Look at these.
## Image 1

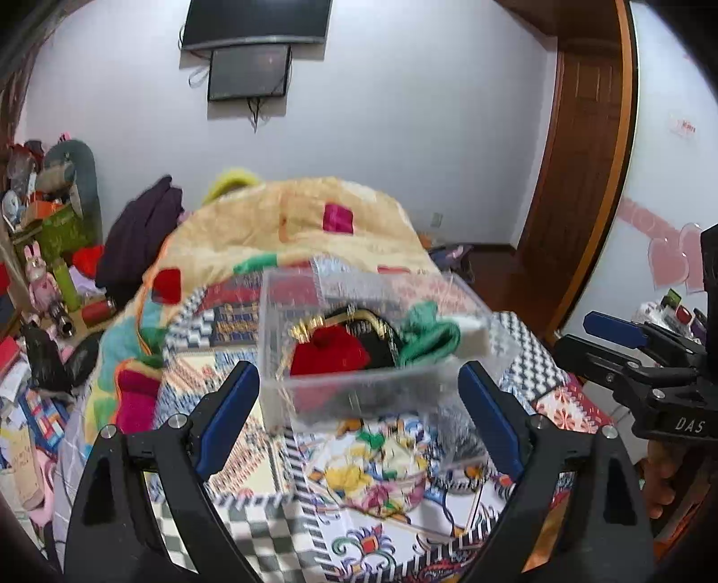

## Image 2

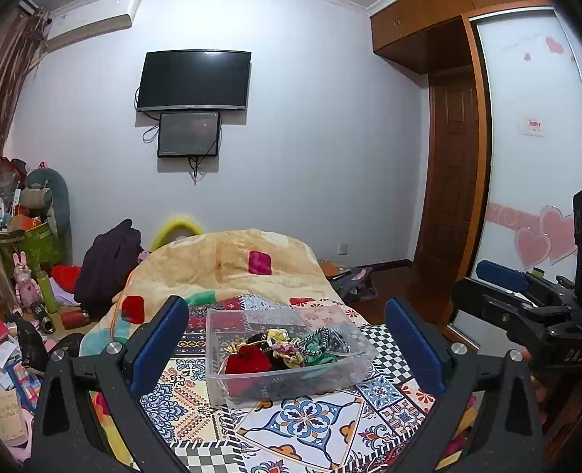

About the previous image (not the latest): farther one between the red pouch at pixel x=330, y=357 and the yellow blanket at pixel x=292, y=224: yellow blanket
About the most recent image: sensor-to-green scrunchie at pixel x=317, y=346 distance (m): 0.324
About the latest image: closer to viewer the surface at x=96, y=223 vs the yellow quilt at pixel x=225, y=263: yellow quilt at pixel x=225, y=263
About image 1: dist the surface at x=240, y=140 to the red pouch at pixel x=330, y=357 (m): 1.407
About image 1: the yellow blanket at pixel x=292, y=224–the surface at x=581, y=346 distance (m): 0.664
